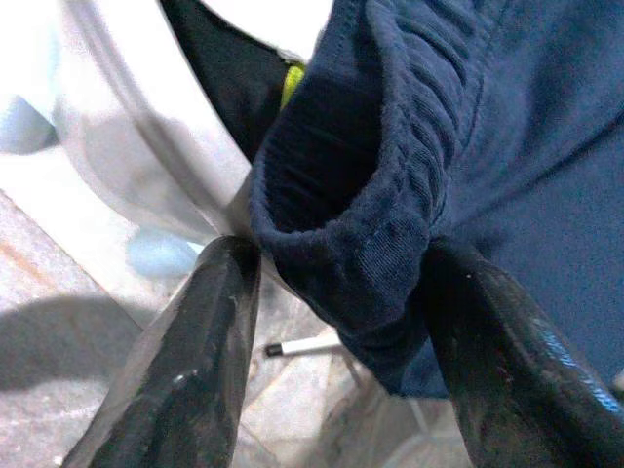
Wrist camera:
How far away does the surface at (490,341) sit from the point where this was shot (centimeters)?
Approx. 6.7 cm

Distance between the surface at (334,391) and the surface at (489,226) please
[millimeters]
Approx. 814 mm

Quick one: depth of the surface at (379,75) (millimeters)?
Approx. 78 mm

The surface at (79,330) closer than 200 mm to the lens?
No

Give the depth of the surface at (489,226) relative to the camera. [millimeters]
Approx. 112 mm

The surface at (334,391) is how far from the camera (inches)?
Approx. 33.5 in

